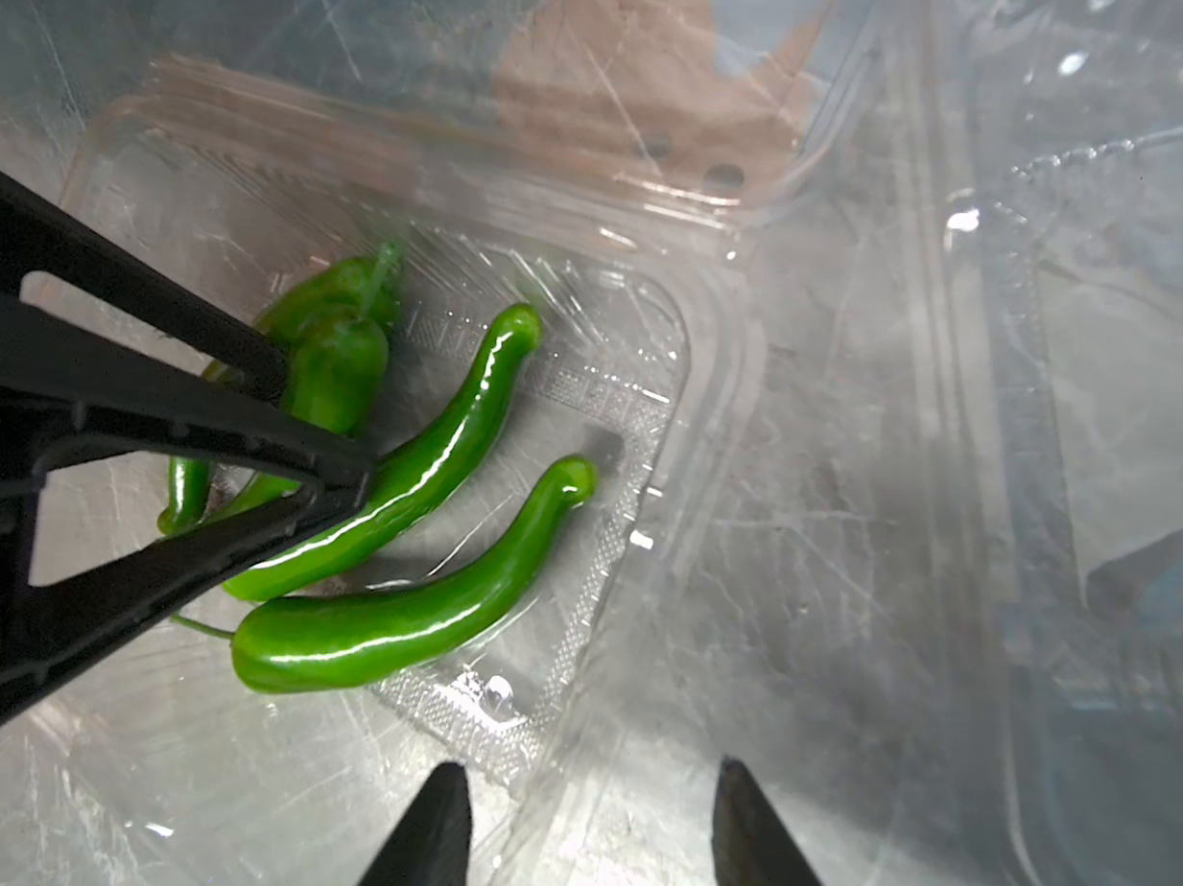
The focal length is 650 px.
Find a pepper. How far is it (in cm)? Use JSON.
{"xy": [303, 644], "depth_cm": 15.9}
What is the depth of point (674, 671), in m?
0.149
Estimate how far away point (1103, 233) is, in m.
0.132
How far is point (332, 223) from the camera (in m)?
0.204
